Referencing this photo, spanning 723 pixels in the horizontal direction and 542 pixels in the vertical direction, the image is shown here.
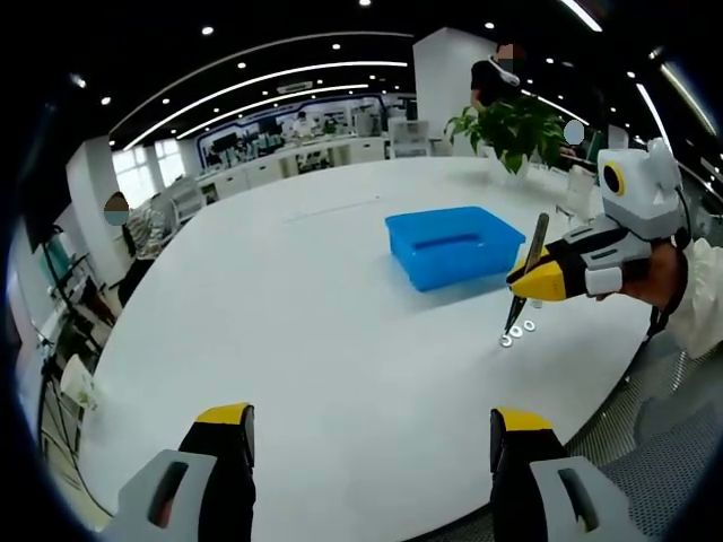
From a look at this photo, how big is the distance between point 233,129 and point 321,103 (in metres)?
2.14

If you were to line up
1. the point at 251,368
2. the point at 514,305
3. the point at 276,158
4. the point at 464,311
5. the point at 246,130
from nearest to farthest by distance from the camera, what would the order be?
1. the point at 514,305
2. the point at 251,368
3. the point at 464,311
4. the point at 276,158
5. the point at 246,130

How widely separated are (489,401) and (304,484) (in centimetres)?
16.2

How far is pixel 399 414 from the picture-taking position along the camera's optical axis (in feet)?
0.56

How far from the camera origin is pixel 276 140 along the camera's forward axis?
418.4 cm

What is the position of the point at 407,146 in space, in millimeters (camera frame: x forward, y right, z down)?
(2408, 376, -1734)

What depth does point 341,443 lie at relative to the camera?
156mm

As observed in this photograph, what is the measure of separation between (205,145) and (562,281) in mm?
6500

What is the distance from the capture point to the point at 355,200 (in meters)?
0.55

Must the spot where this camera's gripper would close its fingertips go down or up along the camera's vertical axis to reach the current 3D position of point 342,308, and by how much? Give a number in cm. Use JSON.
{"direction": "up", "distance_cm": 4.1}

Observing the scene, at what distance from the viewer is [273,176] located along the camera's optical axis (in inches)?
86.90

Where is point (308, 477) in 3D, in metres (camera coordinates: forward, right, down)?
(0.134, -0.049, 0.137)

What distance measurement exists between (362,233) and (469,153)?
2.67m

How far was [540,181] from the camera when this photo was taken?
740 mm

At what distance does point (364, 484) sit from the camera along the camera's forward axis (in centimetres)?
12.9

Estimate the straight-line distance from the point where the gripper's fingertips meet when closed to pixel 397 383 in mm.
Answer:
82

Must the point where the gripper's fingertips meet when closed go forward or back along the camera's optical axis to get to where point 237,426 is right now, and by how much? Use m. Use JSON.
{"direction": "back", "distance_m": 0.043}

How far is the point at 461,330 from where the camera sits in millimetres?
230

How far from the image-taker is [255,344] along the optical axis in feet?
0.77

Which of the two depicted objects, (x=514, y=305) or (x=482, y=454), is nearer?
(x=482, y=454)

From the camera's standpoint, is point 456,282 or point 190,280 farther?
point 190,280

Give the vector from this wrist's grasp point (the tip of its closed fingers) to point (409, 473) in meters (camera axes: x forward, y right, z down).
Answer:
(0.018, 0.021, 0.070)

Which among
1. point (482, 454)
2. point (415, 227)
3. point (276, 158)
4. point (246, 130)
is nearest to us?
point (482, 454)

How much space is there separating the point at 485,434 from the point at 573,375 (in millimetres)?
117

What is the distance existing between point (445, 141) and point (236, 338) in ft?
10.37

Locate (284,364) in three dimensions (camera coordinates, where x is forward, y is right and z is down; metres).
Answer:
(0.216, -0.090, 0.070)

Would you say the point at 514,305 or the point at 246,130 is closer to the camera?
the point at 514,305
